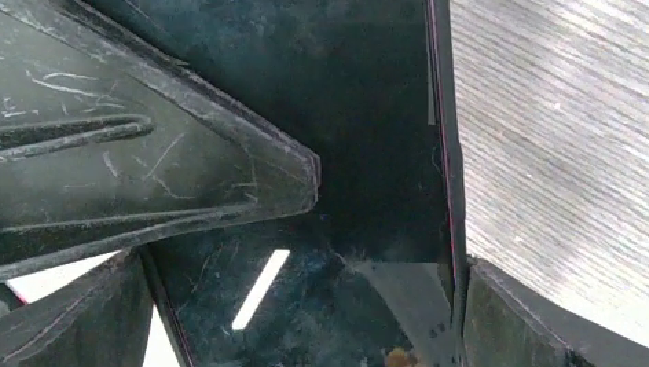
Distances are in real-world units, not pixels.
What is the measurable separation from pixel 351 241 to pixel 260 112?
3.5 cm

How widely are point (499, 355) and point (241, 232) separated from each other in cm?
6.0

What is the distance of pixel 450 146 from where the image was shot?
12.3 centimetres

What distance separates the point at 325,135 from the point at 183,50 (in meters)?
0.033

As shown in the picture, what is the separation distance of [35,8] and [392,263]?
0.287 ft

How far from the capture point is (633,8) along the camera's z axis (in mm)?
192

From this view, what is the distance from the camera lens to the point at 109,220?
12.0 centimetres

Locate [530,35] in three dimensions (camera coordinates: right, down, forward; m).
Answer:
(0.071, -0.051, 0.207)

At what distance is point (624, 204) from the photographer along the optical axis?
199mm

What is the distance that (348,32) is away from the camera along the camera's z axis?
115 mm

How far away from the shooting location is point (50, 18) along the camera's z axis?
10.1 centimetres

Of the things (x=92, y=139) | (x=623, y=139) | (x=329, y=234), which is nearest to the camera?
(x=92, y=139)

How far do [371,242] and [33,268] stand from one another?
0.230ft

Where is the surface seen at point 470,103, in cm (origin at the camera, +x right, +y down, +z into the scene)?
(5.4, -2.9, 22.0)

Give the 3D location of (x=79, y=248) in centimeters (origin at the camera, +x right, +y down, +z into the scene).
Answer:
(-4.8, 1.3, 11.6)

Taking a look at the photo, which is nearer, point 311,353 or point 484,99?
point 311,353

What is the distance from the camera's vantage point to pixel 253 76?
0.391 ft

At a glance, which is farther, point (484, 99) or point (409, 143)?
point (484, 99)

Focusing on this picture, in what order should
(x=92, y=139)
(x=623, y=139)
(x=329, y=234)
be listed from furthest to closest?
(x=623, y=139) > (x=329, y=234) > (x=92, y=139)

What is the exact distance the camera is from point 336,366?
5.86 inches

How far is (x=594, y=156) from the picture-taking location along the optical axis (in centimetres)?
20.2

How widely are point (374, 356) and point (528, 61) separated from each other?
4.76 inches

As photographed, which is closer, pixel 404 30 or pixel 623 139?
pixel 404 30
